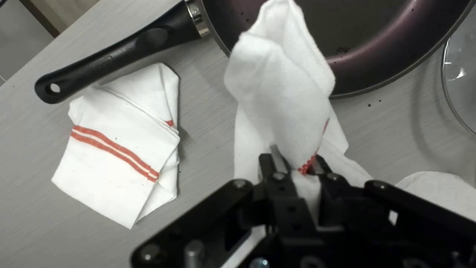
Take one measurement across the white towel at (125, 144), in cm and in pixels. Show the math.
Real size: about 15.7 cm
Endpoints: (68, 142), (176, 147)
Apparent size = sqrt((176 - 68)^2 + (147 - 142)^2) = 108 px
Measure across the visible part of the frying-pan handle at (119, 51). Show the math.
Real size: about 18.0 cm
Endpoints: (35, 90), (193, 18)
Apparent size = sqrt((193 - 35)^2 + (90 - 18)^2) = 174 px
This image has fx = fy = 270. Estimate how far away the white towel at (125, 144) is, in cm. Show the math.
Depth = focal length * real size / apparent size = 270 * 15.7 / 108 = 39.2 cm
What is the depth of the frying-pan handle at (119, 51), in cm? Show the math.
Depth = focal length * real size / apparent size = 270 * 18.0 / 174 = 27.9 cm
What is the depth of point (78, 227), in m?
0.475
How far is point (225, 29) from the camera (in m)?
0.328
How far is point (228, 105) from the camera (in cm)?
39.0
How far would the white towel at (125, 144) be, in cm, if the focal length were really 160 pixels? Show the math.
Depth = focal length * real size / apparent size = 160 * 15.7 / 108 = 23.3 cm
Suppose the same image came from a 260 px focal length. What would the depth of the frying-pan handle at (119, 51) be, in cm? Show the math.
Depth = focal length * real size / apparent size = 260 * 18.0 / 174 = 26.9 cm
